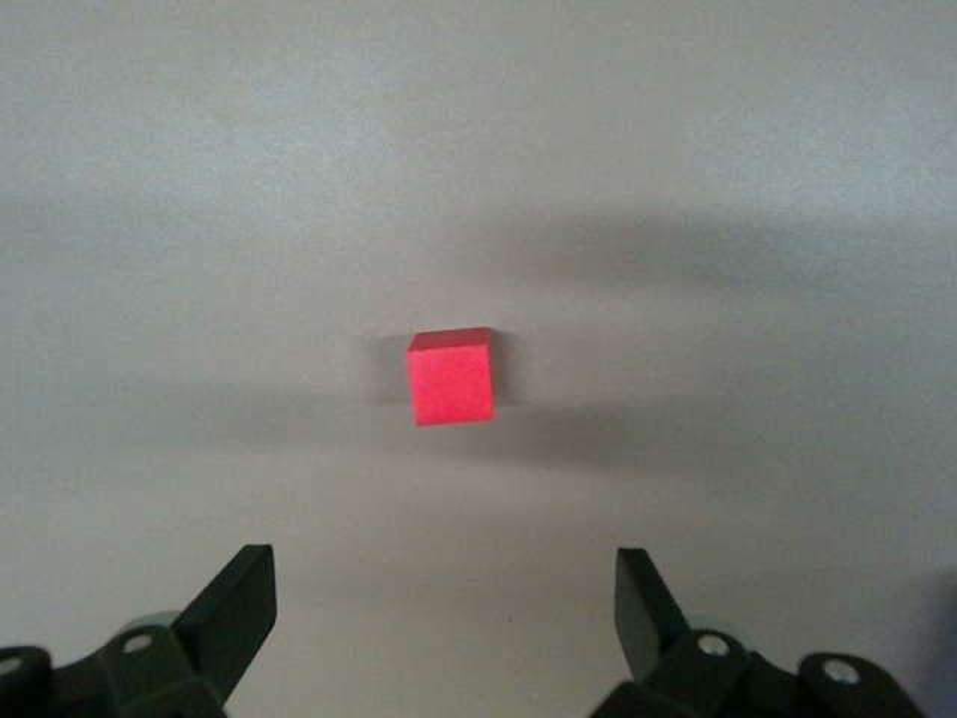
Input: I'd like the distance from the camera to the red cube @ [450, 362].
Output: 237 mm
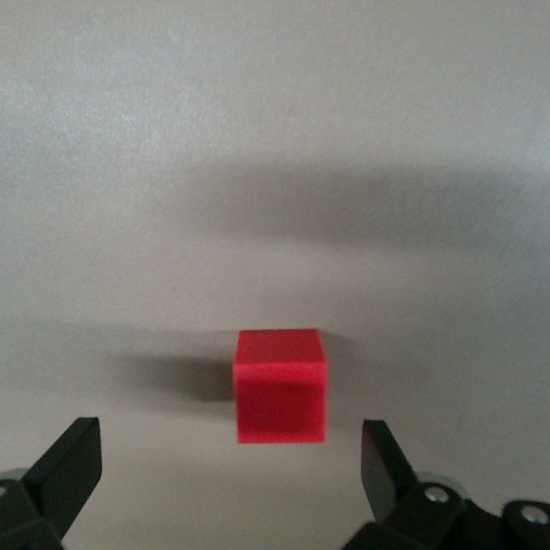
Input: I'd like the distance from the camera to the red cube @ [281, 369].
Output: 154 mm
